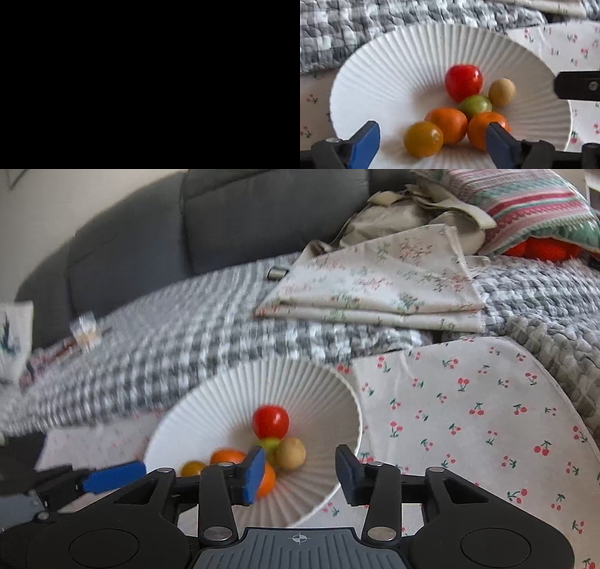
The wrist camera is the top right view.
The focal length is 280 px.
Exceeds 8 centimeters in width: the yellow-orange tomato seen at (423, 138)? Reply YES or NO.
NO

Pick the nearer of the yellow-orange tomato seen at (423, 138) and the tan kiwi seen at (501, 92).
the yellow-orange tomato

